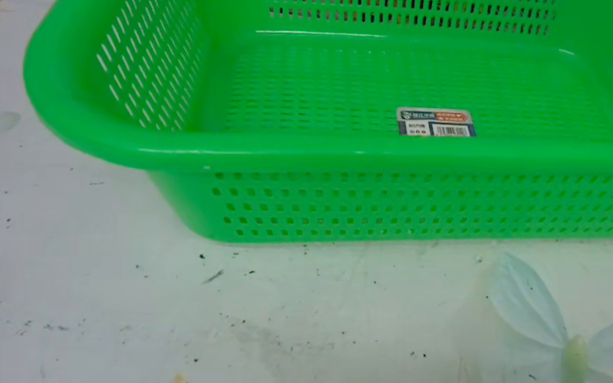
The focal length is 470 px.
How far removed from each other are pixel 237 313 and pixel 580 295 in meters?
0.182

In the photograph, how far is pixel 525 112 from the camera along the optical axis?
32.5cm

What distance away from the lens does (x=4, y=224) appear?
284 mm

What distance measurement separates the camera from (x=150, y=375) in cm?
22.3

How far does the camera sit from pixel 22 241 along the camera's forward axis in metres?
0.275

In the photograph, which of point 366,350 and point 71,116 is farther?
point 366,350

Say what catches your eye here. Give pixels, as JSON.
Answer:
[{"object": "green mesh basket", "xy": [443, 200]}]

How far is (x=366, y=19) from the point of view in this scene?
382mm

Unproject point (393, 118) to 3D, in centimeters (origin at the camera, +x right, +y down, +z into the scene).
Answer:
(6.2, -4.7, 32.3)

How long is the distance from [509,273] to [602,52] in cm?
22.8

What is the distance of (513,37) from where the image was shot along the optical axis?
1.233ft

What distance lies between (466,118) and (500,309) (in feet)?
0.468

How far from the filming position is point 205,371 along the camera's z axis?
0.222m

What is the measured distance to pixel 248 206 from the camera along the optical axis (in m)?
0.224

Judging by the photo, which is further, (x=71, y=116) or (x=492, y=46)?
(x=492, y=46)

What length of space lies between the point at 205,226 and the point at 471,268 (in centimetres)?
14.1

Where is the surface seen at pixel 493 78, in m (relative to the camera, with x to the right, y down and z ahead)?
(0.150, -0.085, 0.352)

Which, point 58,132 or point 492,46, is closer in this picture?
point 58,132
